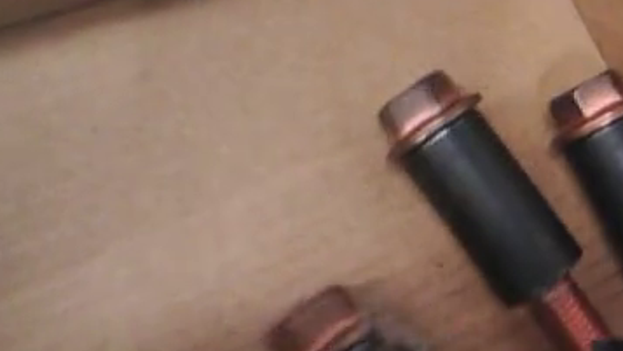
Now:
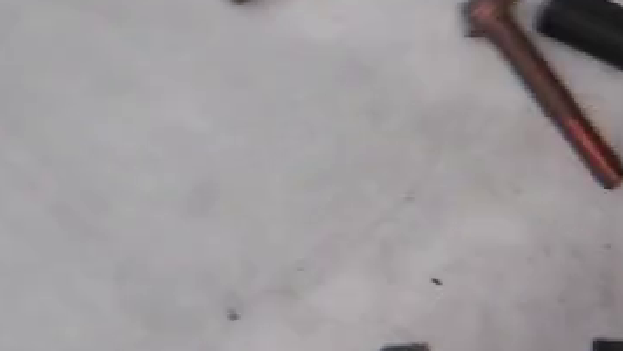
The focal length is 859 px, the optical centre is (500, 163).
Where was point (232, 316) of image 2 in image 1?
out of view
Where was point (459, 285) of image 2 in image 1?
out of view
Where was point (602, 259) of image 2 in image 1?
out of view
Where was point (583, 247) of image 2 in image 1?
out of view
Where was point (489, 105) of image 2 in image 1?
out of view
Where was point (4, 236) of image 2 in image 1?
out of view
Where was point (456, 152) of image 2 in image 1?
out of view
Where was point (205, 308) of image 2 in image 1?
out of view
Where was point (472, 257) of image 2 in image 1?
out of view
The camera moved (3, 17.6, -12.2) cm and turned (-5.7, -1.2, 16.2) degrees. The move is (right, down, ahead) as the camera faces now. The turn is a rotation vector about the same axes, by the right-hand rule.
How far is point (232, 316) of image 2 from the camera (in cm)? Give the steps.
In image 1: out of view, so can't triangulate
Depth by eye: about 23.8 cm
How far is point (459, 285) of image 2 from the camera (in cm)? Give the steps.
In image 1: out of view, so can't triangulate
Depth by eye: about 25.2 cm
